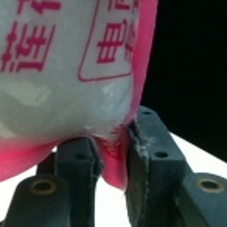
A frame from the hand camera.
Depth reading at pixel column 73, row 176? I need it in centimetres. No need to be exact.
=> approximately 8 cm
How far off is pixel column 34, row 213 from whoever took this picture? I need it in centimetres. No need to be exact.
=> approximately 6 cm
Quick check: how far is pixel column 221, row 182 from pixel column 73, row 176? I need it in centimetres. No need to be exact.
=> approximately 3 cm
